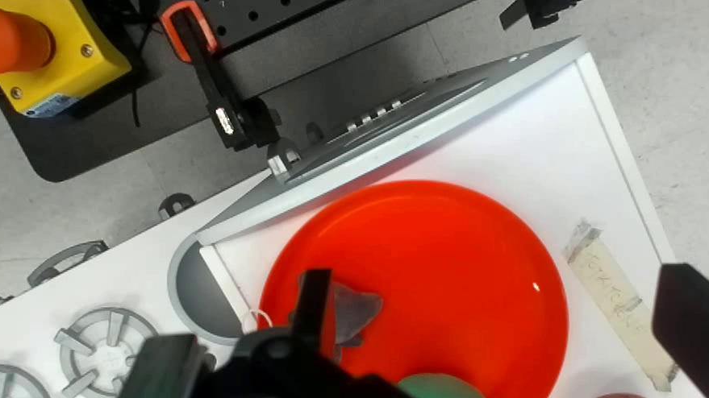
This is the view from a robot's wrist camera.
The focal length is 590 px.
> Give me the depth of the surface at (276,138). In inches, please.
About 21.1 in from the camera.
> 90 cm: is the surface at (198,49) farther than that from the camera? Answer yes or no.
No
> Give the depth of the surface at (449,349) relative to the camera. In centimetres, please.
Estimated at 35.8 cm.
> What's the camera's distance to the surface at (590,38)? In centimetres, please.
It's roughly 110.1 cm from the lens.
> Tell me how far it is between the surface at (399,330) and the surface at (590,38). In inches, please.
Close to 36.8 in.
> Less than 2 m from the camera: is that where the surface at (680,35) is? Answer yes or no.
Yes
